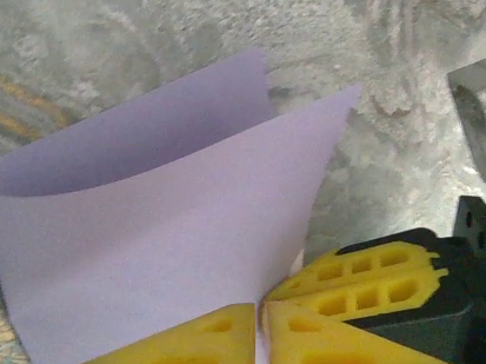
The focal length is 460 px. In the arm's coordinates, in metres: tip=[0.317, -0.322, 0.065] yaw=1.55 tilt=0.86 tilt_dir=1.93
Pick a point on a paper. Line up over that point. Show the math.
Paper: at (158, 212)
Where the gripper would land: (132, 265)
Offset right in the image ≈ 0.008 m
Offset up in the image ≈ 0.013 m
Image right, in the arm's axes = (cos(yaw), sin(yaw)) = (cos(1.55), sin(1.55)) = (0.021, 1.000)
Image up, in the arm's axes = (-sin(yaw), cos(yaw)) = (-1.000, 0.021)
Move = offset right * image right + offset up * image up = 0.008 * (0.021, 1.000) + 0.013 * (-1.000, 0.021) = (-0.013, 0.008) m
Goal = tip + move = (0.317, -0.322) + (-0.013, 0.008) = (0.304, -0.314) m
Distance to move = sqrt((-0.013)^2 + 0.008^2) = 0.015 m
Lined up before the move (within 0.02 m)? 0.015 < 0.02, so yes
